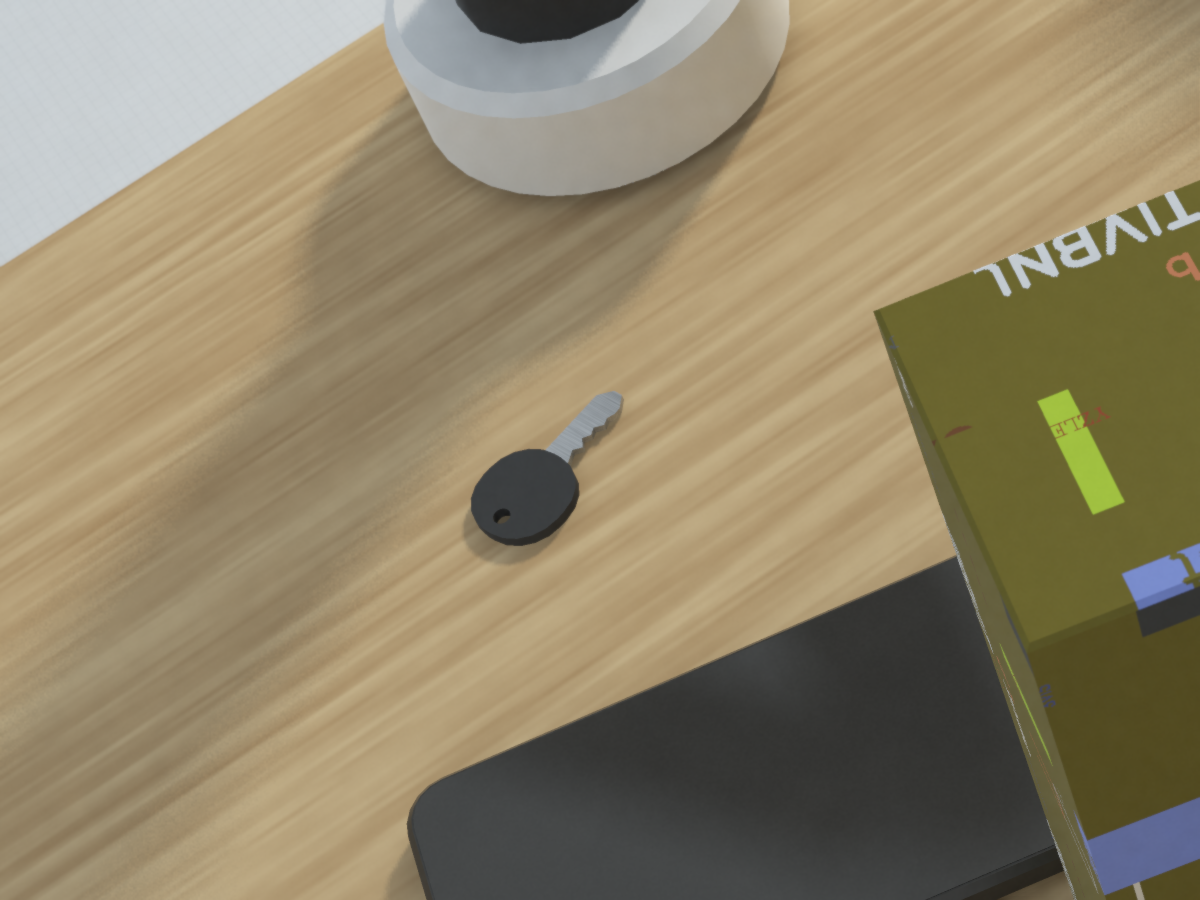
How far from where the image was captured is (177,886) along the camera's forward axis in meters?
0.563

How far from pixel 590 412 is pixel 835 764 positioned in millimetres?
115

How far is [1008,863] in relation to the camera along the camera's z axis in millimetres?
501

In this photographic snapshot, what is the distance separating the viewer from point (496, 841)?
53.6 cm

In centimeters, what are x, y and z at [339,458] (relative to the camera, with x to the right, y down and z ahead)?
(-5.9, 0.2, 62.0)

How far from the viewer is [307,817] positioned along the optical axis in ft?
1.848

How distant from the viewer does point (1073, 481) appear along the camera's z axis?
0.343m

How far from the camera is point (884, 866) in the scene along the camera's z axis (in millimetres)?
508

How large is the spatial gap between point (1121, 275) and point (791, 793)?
188mm

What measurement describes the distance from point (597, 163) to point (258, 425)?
0.099m

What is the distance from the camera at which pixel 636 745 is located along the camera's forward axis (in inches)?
21.26

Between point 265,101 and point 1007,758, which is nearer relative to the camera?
point 1007,758

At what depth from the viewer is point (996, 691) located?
523 mm

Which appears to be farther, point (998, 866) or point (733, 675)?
point (733, 675)

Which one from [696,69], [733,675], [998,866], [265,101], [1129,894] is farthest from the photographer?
[265,101]

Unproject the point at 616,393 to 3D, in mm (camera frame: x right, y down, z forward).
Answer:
(4, -13, 604)

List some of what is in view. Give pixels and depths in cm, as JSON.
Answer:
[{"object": "key", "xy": [539, 480], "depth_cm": 59.5}]

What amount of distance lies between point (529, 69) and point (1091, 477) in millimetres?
309
